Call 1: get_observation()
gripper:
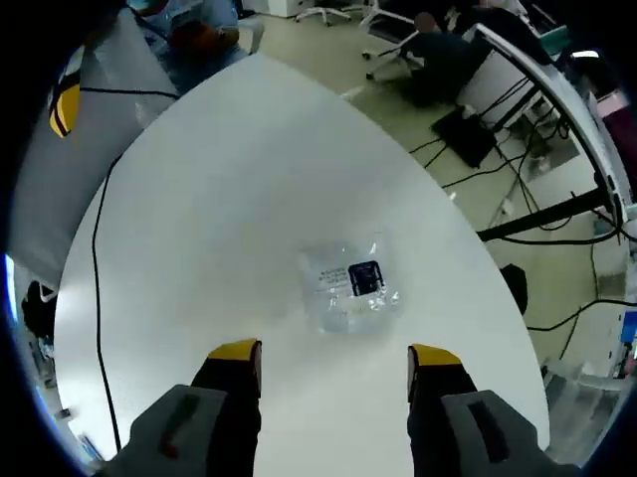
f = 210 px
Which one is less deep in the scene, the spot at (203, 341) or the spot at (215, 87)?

the spot at (203, 341)

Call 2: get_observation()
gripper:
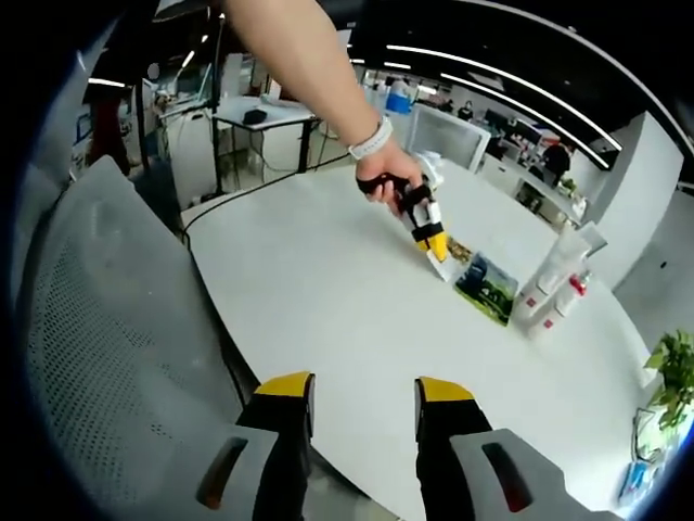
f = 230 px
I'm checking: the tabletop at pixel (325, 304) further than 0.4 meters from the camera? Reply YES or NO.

NO

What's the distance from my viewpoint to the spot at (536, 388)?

0.243 meters

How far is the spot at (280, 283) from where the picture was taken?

0.291 meters

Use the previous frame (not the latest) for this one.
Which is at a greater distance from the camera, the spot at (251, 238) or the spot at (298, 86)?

the spot at (298, 86)

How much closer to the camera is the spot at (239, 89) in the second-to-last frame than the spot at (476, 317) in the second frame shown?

0.157 meters

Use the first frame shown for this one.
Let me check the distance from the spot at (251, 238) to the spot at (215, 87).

0.200 meters

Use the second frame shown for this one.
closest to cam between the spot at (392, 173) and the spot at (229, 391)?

the spot at (229, 391)

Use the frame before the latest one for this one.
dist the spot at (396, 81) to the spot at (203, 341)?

1.606 meters

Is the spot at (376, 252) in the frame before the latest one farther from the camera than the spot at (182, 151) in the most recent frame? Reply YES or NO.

NO

